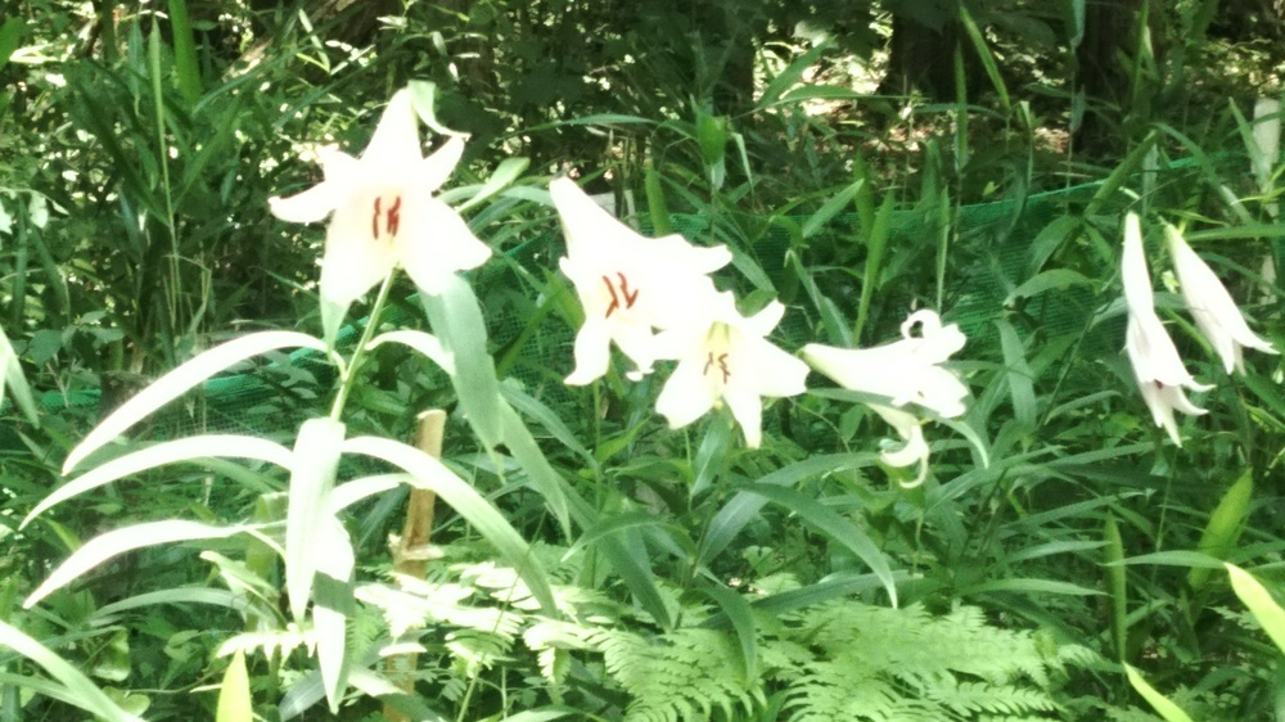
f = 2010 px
**The fern frond located at (677,675): less than 4 feet from camera? (yes/no)**
no

**The bamboo stake: less than 3 feet from camera? (yes/no)**
no

**The broad green leaf located at (166,457): less than 10 feet from camera? (yes/no)**
yes

